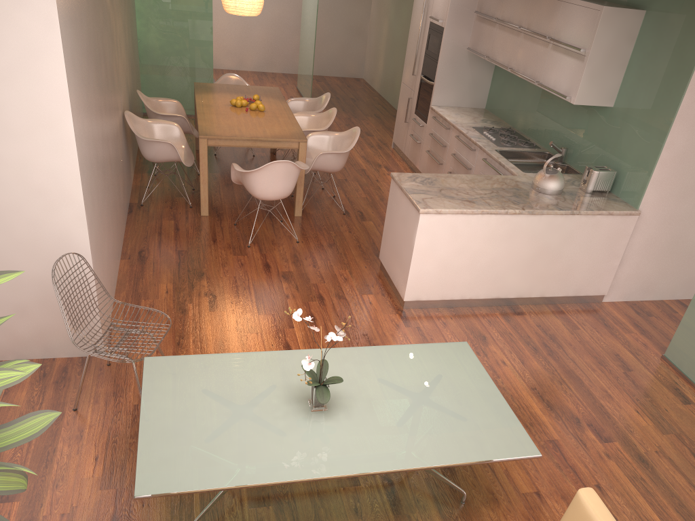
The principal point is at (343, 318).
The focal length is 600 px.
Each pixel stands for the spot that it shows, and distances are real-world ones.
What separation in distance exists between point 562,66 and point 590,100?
40cm

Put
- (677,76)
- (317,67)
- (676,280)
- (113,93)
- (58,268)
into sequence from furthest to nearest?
1. (317,67)
2. (676,280)
3. (113,93)
4. (677,76)
5. (58,268)

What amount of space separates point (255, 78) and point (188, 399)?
9737 millimetres

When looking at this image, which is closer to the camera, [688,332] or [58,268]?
[58,268]

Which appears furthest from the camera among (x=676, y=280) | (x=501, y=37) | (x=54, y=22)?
(x=501, y=37)

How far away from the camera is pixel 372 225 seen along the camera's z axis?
6269 mm

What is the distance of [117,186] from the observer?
5.08 m

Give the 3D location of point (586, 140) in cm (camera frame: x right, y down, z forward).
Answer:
(224, -164, 551)

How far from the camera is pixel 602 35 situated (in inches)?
188

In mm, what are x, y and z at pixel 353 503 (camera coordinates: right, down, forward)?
(57, 995, 3220)

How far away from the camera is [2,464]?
1.23 m

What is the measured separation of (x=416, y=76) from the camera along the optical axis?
24.9 ft

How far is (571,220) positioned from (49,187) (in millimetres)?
3761

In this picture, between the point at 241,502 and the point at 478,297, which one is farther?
the point at 478,297

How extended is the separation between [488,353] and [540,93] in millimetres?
3212

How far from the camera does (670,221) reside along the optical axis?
507 cm

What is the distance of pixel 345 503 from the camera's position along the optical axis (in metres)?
3.21

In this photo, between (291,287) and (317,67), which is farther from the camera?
(317,67)

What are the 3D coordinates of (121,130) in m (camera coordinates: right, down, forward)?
(-2.08, -1.77, 5.62)

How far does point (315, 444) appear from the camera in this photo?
2.78 metres

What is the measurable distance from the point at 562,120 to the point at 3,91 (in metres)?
4.84

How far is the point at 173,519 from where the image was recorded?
3014 mm

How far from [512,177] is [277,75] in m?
7.83
